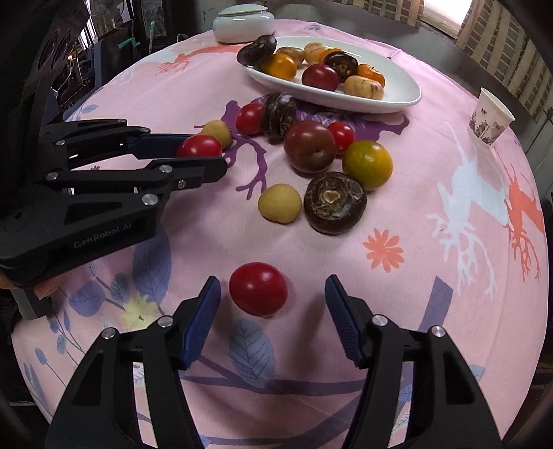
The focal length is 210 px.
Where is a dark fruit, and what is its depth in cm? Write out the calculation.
Position in the image: (335, 200)
Edges: (305, 194), (362, 213)
Apparent size = √((362 − 305)² + (213 − 194)²) = 60 px
True size ≈ 4.0 cm
Depth = focal length × true size / apparent size = 210 × 4.0 / 60 = 14.0 cm
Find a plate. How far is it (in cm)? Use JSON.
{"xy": [402, 91], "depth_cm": 21.3}
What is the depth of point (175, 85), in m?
0.24
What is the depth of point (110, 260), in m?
0.13
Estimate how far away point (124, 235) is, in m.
0.07
